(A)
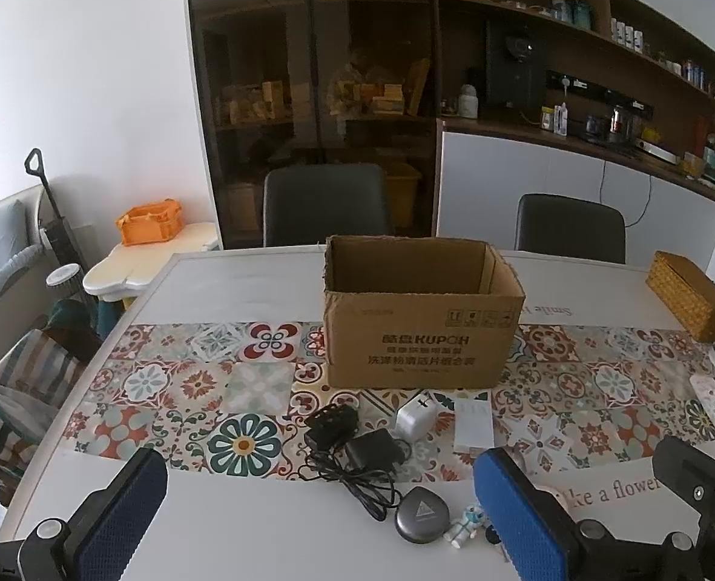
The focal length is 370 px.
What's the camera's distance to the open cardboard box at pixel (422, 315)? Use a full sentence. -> From where the picture was taken, the open cardboard box at pixel (422, 315) is about 0.41 m away.
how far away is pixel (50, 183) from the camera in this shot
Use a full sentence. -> Pixel (50, 183) appears at a camera distance of 1.56 m.
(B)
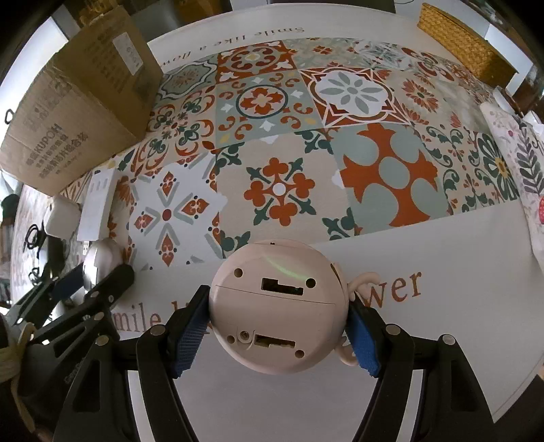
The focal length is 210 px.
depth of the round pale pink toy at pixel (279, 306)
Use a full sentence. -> Relative to the camera, the round pale pink toy at pixel (279, 306) sits at a depth of 0.09 m.
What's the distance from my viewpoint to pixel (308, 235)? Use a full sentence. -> Relative to the camera, pixel (308, 235) sits at a depth of 0.14 m.
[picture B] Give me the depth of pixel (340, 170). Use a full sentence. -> Pixel (340, 170) sits 0.15 m from the camera.
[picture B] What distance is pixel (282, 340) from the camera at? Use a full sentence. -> Pixel (282, 340) has a depth from the camera of 0.09 m.
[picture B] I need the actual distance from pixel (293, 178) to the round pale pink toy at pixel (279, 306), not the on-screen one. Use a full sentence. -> The round pale pink toy at pixel (279, 306) lies at a distance from pixel (293, 178) of about 0.09 m.
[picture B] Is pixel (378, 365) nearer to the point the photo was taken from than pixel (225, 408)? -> Yes.
